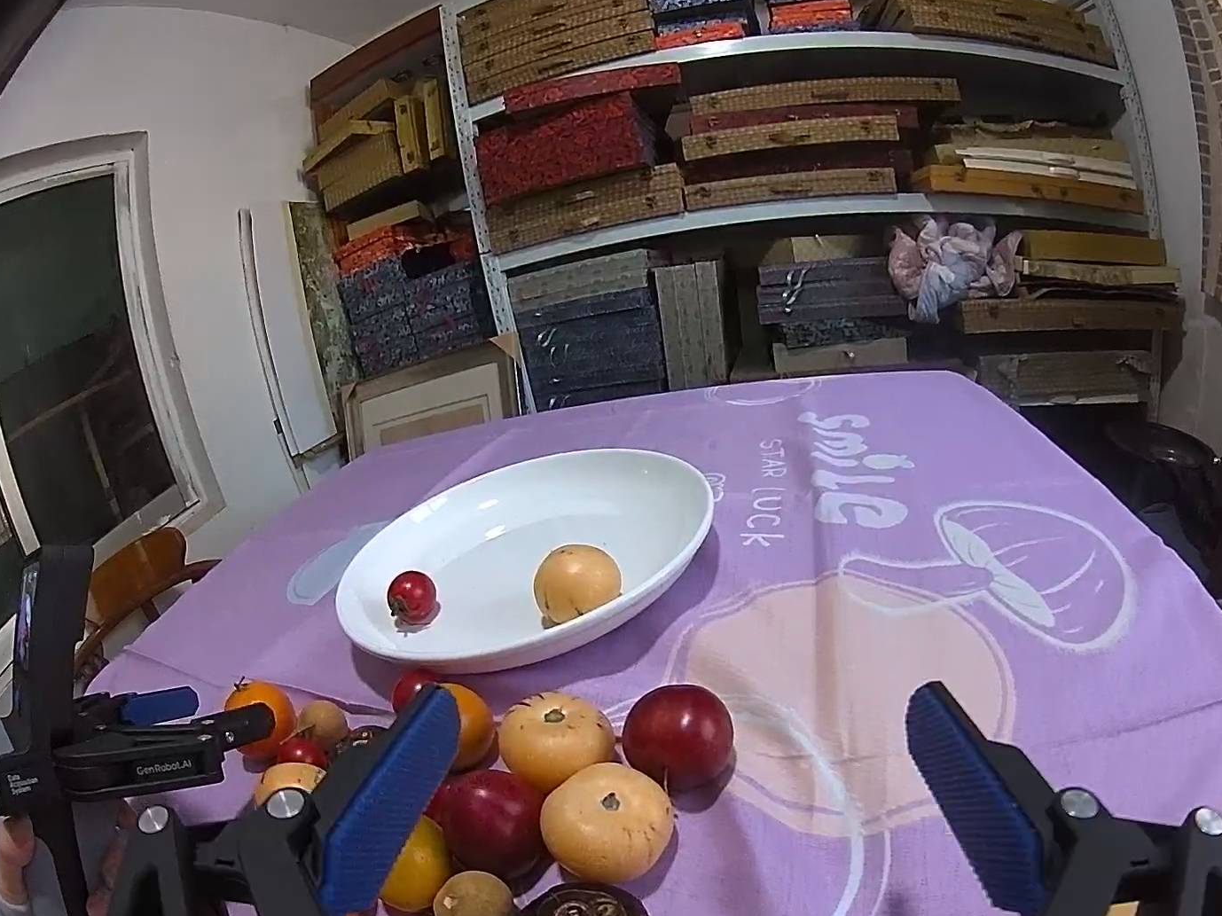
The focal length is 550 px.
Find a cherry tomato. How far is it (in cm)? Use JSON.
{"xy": [412, 595], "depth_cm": 30.0}
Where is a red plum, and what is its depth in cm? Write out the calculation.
Position in the image: (677, 735)
Edges: (622, 745), (734, 735)
Size in pixels = √((734 − 622)² + (745 − 735)²) = 112 px
True size ≈ 4.0 cm
Depth = focal length × true size / size in pixels = 550 × 4.0 / 112 = 19.6 cm
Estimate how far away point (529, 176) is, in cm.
108.5
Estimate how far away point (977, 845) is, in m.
0.07
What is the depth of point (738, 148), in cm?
105.4
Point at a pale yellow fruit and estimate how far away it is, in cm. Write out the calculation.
Position in the image: (576, 583)
Edges: (533, 595), (617, 565)
Size in pixels = √((617 − 533)² + (595 − 565)²) = 89 px
True size ≈ 4.7 cm
Depth = focal length × true size / size in pixels = 550 × 4.7 / 89 = 29.0 cm
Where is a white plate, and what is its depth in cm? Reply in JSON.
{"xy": [548, 502], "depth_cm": 43.1}
